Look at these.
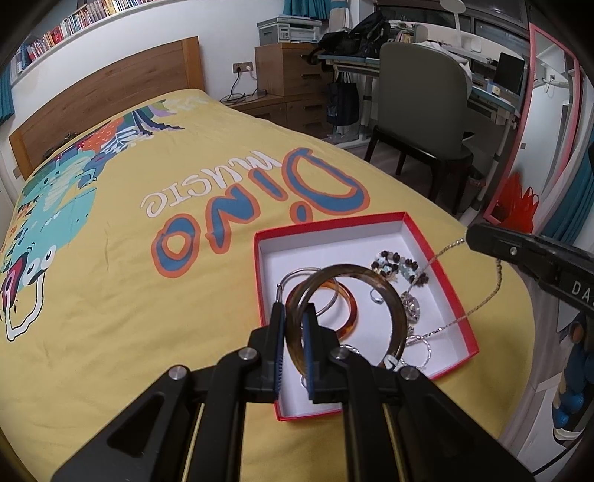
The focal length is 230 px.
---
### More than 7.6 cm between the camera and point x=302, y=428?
Yes

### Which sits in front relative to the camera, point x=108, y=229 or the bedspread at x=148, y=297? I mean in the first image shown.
Looks like the bedspread at x=148, y=297.

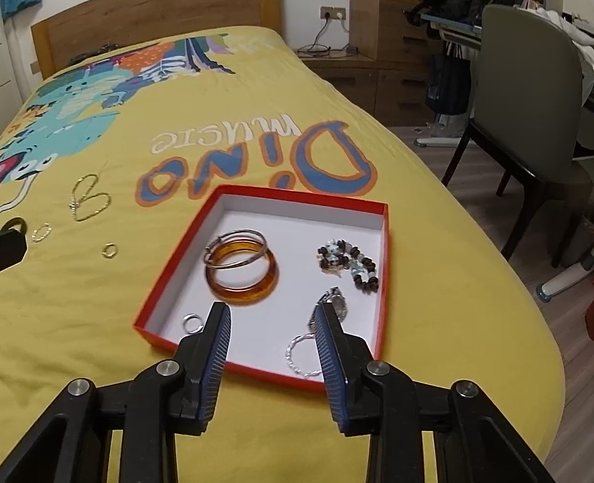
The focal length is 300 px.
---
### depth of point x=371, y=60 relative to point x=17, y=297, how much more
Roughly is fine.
Roughly 116 cm farther from the camera.

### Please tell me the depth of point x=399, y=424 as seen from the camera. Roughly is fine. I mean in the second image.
That's 6 cm.

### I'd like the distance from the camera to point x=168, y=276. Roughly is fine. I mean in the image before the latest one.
Roughly 26 cm.

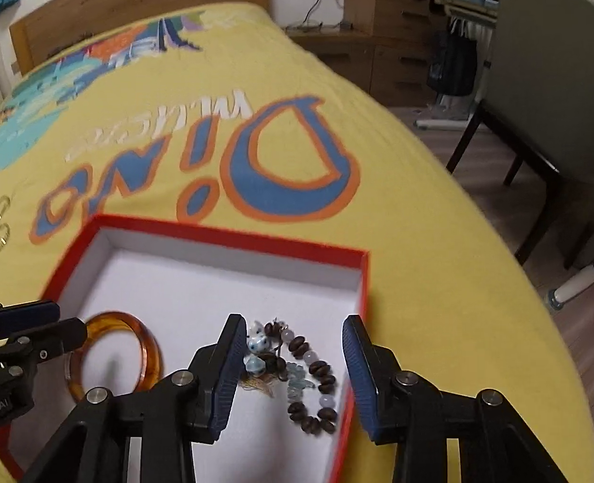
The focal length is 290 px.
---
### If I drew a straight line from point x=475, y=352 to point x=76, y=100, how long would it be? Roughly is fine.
It's about 87 cm.

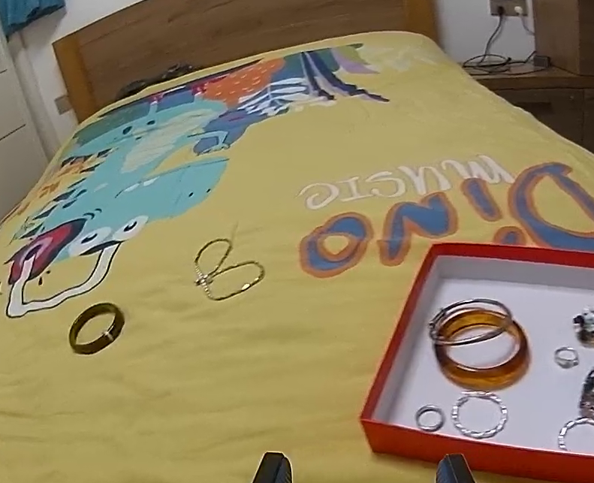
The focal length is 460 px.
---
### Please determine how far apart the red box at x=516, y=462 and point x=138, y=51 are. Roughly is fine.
About 201 cm.

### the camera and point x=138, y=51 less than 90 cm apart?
No

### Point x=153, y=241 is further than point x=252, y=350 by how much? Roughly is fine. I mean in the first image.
Estimated 22 cm.

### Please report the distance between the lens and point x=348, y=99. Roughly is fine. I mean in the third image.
It's roughly 39 cm from the lens.

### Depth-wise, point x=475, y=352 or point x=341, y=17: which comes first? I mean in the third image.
Should be point x=475, y=352.

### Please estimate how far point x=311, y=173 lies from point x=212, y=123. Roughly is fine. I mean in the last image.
About 63 cm apart.

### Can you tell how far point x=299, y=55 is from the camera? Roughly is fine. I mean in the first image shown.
114 cm from the camera.

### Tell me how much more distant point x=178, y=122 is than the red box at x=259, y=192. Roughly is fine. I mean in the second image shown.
23 cm farther.

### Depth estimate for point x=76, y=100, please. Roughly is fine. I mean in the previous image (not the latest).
The depth is 51 cm.

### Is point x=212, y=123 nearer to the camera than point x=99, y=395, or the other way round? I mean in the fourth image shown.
Point x=99, y=395 is in front.

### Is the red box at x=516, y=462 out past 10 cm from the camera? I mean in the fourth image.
Yes

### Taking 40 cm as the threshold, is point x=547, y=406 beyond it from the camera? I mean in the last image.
No

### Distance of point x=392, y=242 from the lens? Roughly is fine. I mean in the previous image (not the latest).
21 cm, roughly.

